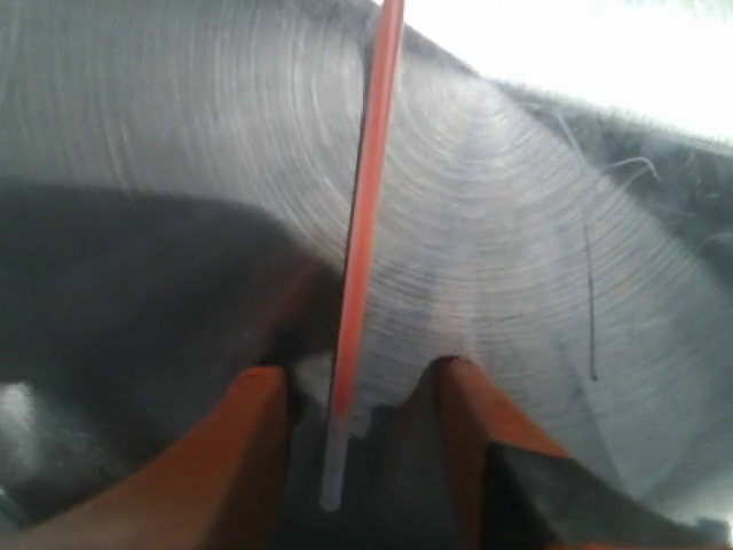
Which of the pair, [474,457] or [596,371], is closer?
[474,457]

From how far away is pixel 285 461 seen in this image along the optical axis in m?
0.113

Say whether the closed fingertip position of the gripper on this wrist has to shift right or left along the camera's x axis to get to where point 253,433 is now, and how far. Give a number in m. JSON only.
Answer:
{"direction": "left", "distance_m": 0.018}

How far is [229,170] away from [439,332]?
0.183 feet

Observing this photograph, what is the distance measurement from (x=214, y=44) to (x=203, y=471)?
0.079 metres

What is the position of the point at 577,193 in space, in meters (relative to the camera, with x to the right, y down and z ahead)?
(0.044, -0.012, 0.117)

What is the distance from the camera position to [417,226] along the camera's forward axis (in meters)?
0.117

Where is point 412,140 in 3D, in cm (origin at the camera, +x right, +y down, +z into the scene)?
(1.0, -2.2, 11.4)

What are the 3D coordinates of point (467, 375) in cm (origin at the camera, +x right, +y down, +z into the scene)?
(2.0, 2.4, 10.8)

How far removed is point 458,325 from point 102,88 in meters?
0.087

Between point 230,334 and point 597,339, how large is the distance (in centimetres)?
7.9

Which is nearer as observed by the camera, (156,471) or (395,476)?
(156,471)

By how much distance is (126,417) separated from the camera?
12.3 cm

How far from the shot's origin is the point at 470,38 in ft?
0.365

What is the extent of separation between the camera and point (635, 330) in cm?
12.3

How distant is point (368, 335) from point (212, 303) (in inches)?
1.32

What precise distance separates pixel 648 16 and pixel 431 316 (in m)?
0.073

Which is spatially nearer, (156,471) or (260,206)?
(156,471)

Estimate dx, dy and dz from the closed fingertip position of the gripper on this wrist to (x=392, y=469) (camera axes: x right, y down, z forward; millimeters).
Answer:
(4, 17, 6)

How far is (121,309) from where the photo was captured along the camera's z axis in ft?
0.387

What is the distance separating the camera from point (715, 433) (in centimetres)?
12.7

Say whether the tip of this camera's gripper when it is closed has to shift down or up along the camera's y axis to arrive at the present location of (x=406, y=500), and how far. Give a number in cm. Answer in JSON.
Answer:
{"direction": "down", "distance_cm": 2.4}

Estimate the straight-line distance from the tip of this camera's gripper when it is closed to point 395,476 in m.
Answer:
0.020

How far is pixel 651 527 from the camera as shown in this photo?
64 millimetres

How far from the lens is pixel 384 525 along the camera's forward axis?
5.01 inches
